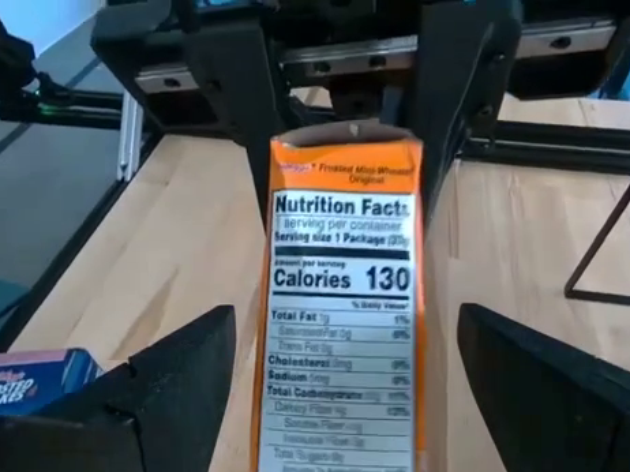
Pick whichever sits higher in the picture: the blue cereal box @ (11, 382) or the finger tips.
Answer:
the finger tips
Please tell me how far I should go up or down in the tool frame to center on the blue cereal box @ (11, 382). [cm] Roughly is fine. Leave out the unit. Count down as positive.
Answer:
11
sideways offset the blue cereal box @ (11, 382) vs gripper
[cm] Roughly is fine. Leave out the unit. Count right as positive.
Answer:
-19
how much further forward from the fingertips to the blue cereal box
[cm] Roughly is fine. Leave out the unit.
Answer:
12
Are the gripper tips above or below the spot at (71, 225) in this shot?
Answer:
below
